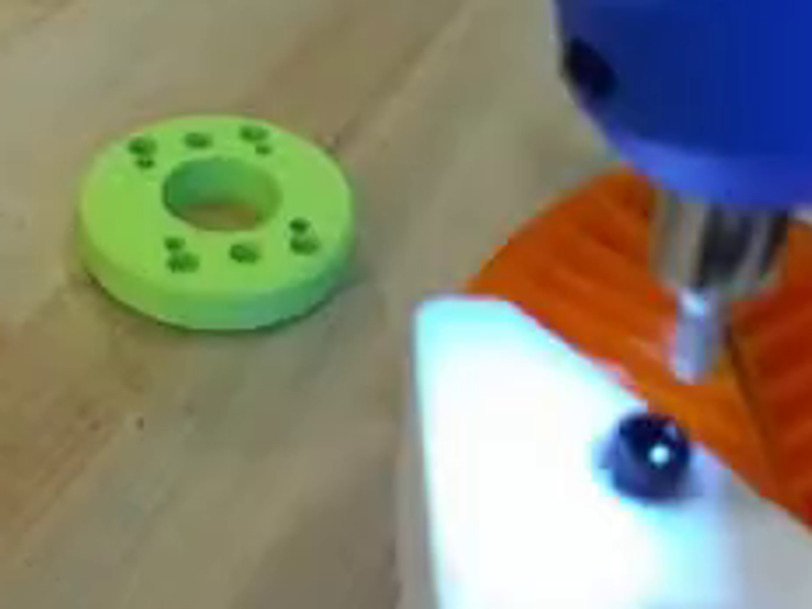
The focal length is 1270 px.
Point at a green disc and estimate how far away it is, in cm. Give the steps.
Location: (215, 197)
Edge pixels: (78, 224), (351, 224)
Size in pixels = 351 - 78 = 273 px
Real size ≈ 8.5 cm
Depth = focal length × real size / size in pixels = 1270 × 8.5 / 273 = 39.5 cm
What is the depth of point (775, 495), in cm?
11.8
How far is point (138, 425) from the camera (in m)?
0.357
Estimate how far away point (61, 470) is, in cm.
34.2
